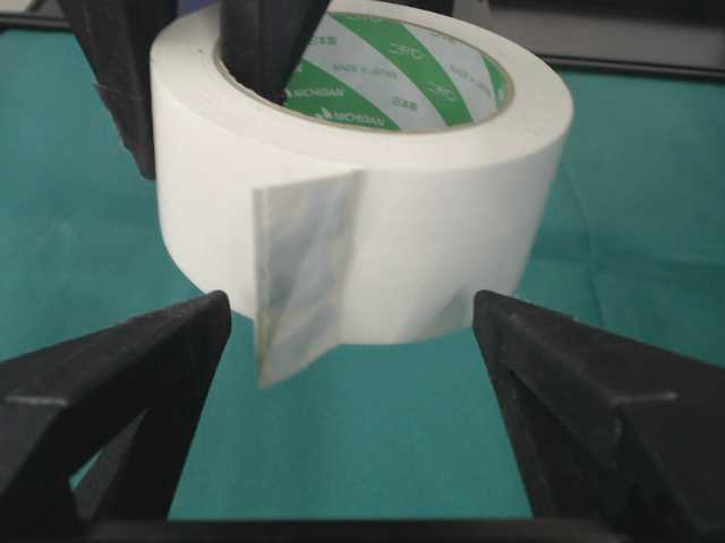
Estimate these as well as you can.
Which is nearer to us in this shot, point x=242, y=492 or point x=374, y=82?
Answer:
Should be point x=374, y=82.
From where the camera stands, is point x=49, y=378 or the duct tape near x=374, y=192 closer?
Answer:
Point x=49, y=378, it seems.
How much distance lies between the duct tape near x=374, y=192 and point x=17, y=277, point to point?
Answer:
That's roughly 379 mm.
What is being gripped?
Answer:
a roll of tape
Which has the larger distance to the camera, point x=88, y=149 or point x=441, y=390?
Answer:
I'd go with point x=88, y=149.
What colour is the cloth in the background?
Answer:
green
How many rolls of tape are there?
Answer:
one
